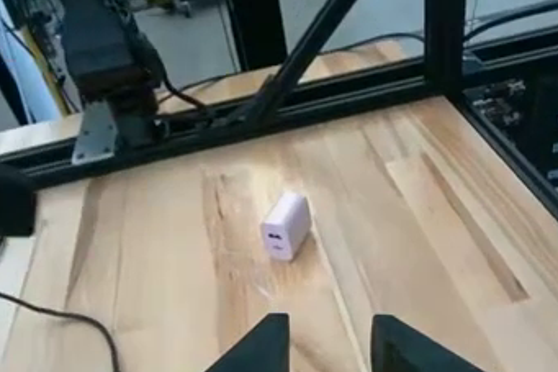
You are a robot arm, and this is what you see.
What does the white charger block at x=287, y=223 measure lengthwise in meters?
0.061 metres
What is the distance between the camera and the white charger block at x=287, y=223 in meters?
0.458 metres
